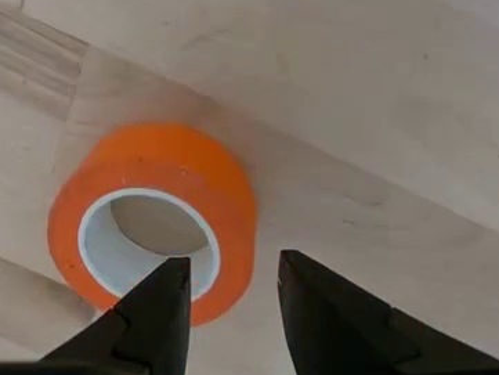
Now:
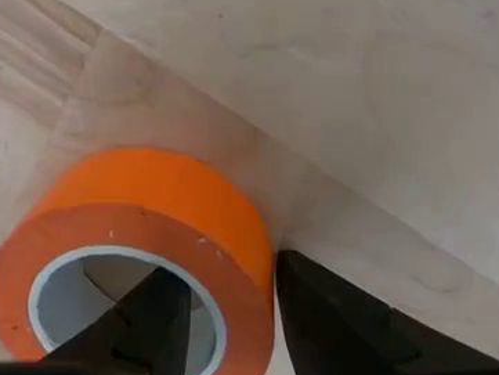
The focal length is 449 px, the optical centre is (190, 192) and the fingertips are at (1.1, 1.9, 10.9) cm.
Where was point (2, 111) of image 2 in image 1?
[30, 113]
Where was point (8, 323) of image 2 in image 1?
[67, 262]
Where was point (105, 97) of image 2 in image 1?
[98, 92]
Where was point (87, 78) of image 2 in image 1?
[84, 80]
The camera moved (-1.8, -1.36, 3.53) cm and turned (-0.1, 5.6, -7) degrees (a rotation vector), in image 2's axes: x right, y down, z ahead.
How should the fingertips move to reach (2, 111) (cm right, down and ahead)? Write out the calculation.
Same point in image 1: (30, 113)
Lens distortion: small
Corrected for the turn = (30, 113) rotated by (0.1, -5.6, 7) degrees = (-10, 87)
Shift in y = 87 − 111 = -24 px
Pixels from centre = 87 − 192 = -105 px
Depth = (focal length × move down − pixels from centre × move ahead) / shift = (449 × (-1.36) − (-105) × 3.53) / (-24) = (-610.64 − (-370.65)) / (-24) = -239.99 / (-24) = 10.0 cm
Right of the camera = (x − centre x) × depth / focal length = (2 − 190) × 10.0 / 449 = -4.2 cm
Down from the camera = (y − centre y) × depth / focal length = (111 − 192) × 10.0 / 449 = -1.8 cm
From the fingertips = (right, down, depth) − fingertips = (-4.2, -1.8, 10.0) − (1.1, 1.9, 10.9) = (-5.3, -3.7, -0.9) cm
Is that point where the fingertips would close? no
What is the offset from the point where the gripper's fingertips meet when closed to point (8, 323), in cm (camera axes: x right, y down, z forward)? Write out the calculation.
Same point in image 1: (67, 262)
Lens distortion: small
Corrected for the turn = (67, 262) rotated by (0.1, -5.6, 7) degrees = (11, 245)
Shift in y = 245 − 323 = -78 px
Pixels from centre = 245 − 192 = 53 px
Depth = (focal length × move down − pixels from centre × move ahead) / shift = (449 × (-1.36) − 53 × 3.53) / (-78) = (-610.64 − 187.09) / (-78) = -797.73 / (-78) = 10.2 cm
Right of the camera = (x − centre x) × depth / focal length = (8 − 190) × 10.2 / 449 = -4.1 cm
Down from the camera = (y − centre y) × depth / focal length = (323 − 192) × 10.2 / 449 = 3.0 cm
From the fingertips = (right, down, depth) − fingertips = (-4.1, 3.0, 10.2) − (1.1, 1.9, 10.9) = (-5.2, 1.1, -0.7) cm
Is that point where the fingertips would close? no
